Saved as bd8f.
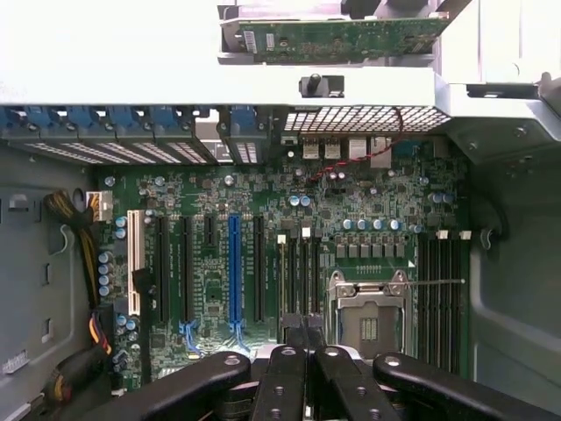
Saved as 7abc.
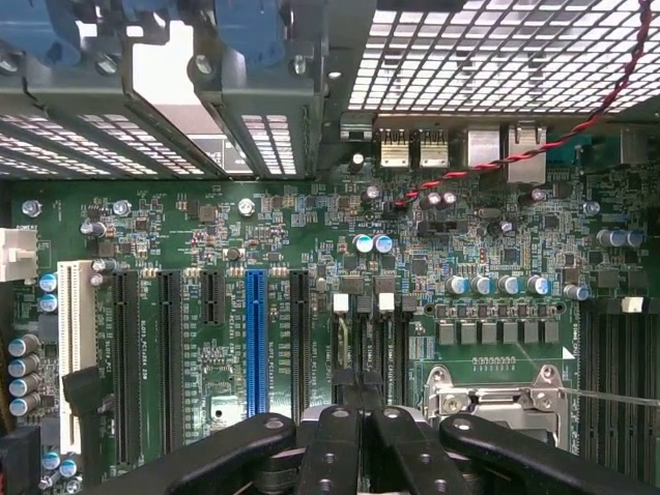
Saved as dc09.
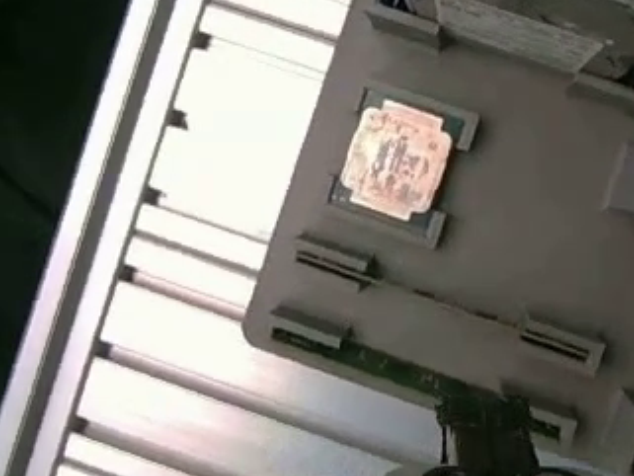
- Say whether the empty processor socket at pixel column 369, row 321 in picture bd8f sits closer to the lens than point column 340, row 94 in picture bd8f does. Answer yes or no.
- No
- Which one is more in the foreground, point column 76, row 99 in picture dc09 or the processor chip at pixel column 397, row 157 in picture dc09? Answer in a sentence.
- Checking point column 76, row 99 in picture dc09 against the processor chip at pixel column 397, row 157 in picture dc09, the one with less depth is the processor chip at pixel column 397, row 157 in picture dc09.
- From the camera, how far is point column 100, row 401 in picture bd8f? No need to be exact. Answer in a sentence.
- Along the camera's viewing axis, point column 100, row 401 in picture bd8f is 25 cm out.
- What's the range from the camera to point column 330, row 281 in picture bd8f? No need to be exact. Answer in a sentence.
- Point column 330, row 281 in picture bd8f is at a depth of 30 cm.
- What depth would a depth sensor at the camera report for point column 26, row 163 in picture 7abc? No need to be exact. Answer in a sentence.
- Seen from the camera, point column 26, row 163 in picture 7abc lies at a depth of 15 cm.
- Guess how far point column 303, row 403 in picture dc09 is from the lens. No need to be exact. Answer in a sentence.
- Point column 303, row 403 in picture dc09 sits 38 cm from the camera.
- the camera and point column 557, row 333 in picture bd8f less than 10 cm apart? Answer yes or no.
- No
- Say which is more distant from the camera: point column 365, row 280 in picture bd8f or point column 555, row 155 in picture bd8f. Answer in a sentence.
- Between point column 365, row 280 in picture bd8f and point column 555, row 155 in picture bd8f, the object deeper in the scene is point column 365, row 280 in picture bd8f.
